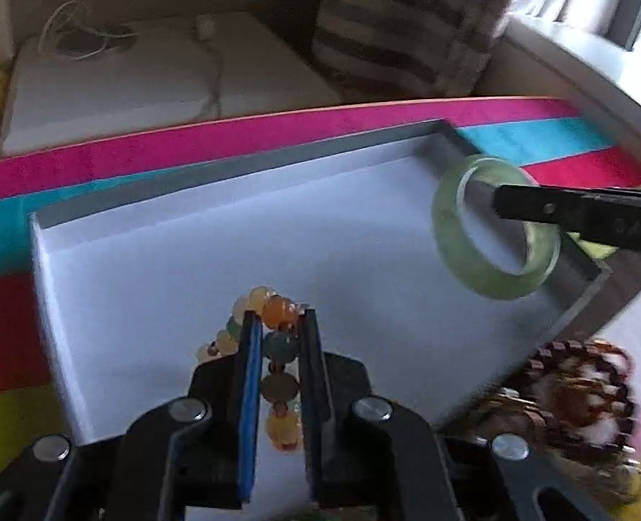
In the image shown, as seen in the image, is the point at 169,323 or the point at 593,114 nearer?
the point at 169,323

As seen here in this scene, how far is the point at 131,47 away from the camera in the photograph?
26.82 inches

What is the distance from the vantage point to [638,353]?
25.6 cm

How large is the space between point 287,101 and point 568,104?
0.416 m

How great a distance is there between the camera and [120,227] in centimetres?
22.6

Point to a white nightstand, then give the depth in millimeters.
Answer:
(154, 89), 593 millimeters

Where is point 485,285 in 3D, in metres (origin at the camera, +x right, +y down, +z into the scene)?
(0.081, 0.013, 0.207)

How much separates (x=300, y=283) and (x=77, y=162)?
0.176 metres

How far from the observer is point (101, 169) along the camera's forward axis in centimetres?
26.8

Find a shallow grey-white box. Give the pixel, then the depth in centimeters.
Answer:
[154, 276], 21.9 centimeters

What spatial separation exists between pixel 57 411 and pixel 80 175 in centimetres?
16.2

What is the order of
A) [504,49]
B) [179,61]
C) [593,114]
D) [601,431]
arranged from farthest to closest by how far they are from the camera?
1. [179,61]
2. [504,49]
3. [593,114]
4. [601,431]

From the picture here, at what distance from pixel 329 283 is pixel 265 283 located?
0.115 ft

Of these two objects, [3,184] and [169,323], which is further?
[3,184]

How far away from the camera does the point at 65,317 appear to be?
0.189 meters

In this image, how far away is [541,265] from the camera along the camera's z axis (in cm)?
20.2

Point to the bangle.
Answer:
(455, 240)

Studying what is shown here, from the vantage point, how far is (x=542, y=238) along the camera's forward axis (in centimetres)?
21.0

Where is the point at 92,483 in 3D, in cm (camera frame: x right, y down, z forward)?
(-3.8, 4.0, 6.3)

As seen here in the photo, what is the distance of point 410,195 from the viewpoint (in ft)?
0.994
